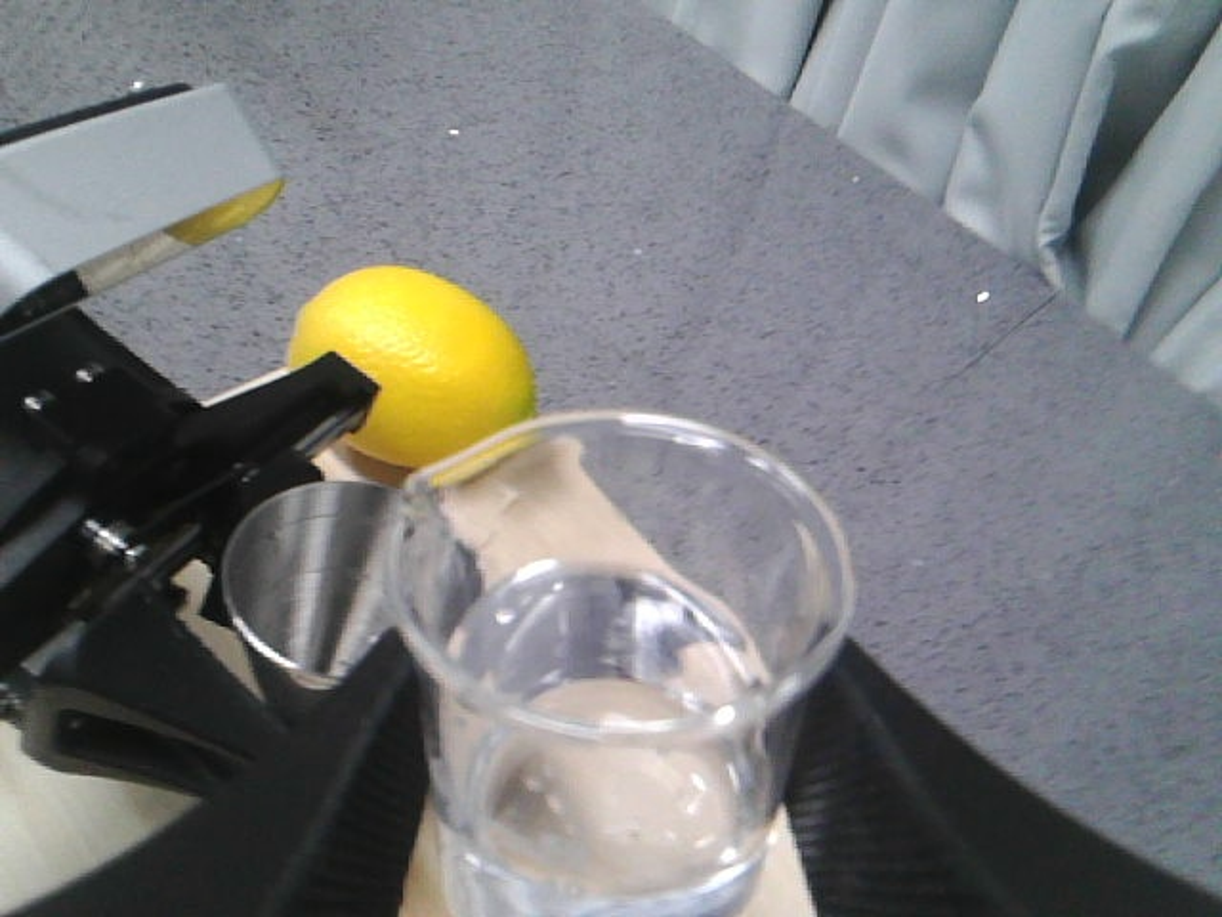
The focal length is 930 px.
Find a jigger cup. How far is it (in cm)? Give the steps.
Position in the image: (316, 572)
Edges: (302, 690), (311, 486)
Span in pixels = √((311 - 302)² + (690 - 486)²) = 204 px
Actual span ≈ 3.9 cm
Depth = focal length × actual span / span in pixels = 930 × 3.9 / 204 = 17.8 cm
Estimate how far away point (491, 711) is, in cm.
9.1
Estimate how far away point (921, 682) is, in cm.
34.7
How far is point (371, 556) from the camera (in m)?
0.20
